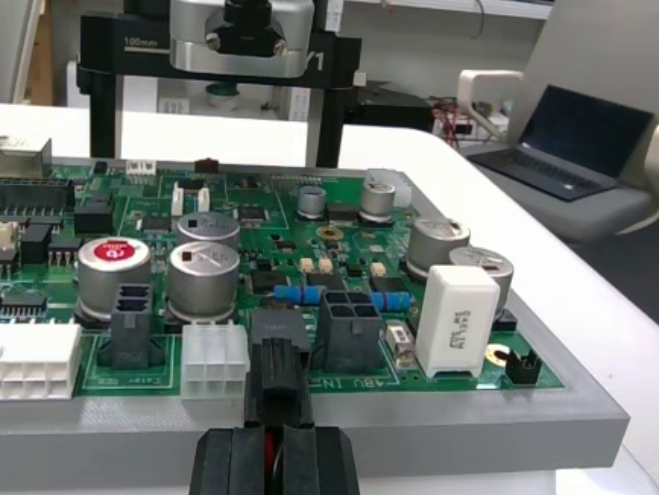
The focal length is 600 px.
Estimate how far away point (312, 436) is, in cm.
10.3
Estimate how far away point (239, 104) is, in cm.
316.1
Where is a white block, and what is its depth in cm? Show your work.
Pixel: (448, 315)
Endpoints: (444, 373), (468, 266)
Apparent span = sqrt((468 - 444)^2 + (373 - 266)^2) = 110 px
Real span ≈ 2.6 cm
Distance = focal length * real span / apparent span = 600 * 2.6 / 110 = 14.2 cm
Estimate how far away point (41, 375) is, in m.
0.124
